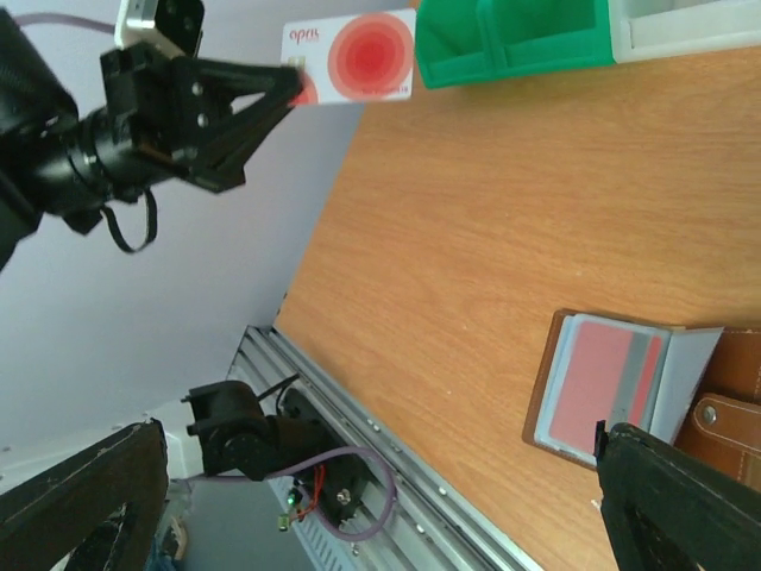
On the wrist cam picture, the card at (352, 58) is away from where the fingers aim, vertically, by 7 cm up.
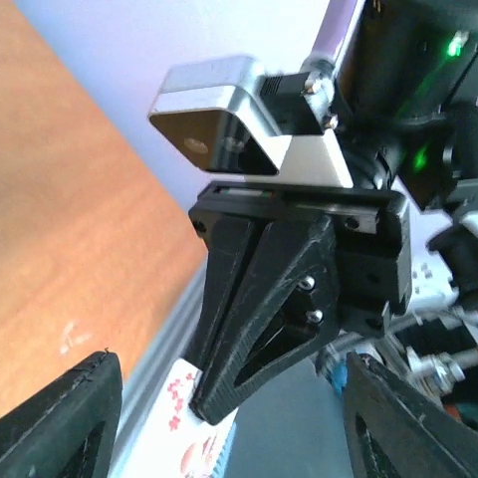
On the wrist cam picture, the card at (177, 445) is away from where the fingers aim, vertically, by 5 cm down.
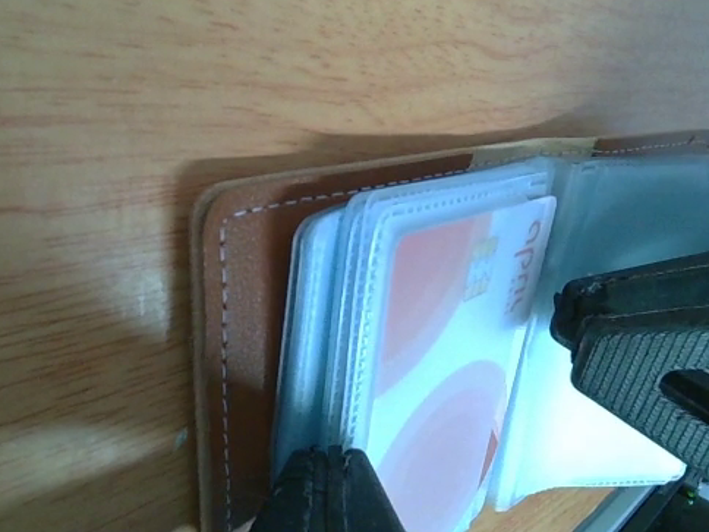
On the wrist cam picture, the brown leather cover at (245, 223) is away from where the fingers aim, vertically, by 5 cm up.
